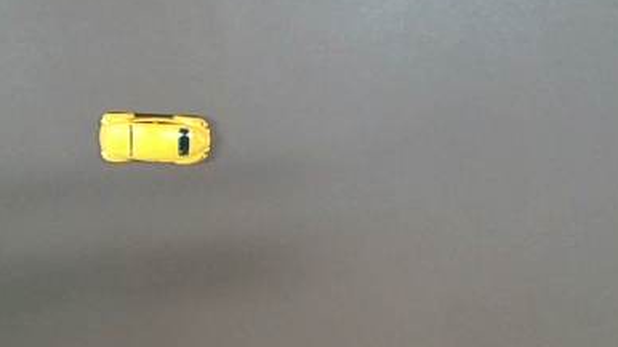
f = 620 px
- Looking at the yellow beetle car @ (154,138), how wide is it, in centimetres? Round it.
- 5cm
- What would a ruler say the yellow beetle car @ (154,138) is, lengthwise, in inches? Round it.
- 4in
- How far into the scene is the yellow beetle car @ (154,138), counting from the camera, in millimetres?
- 570mm
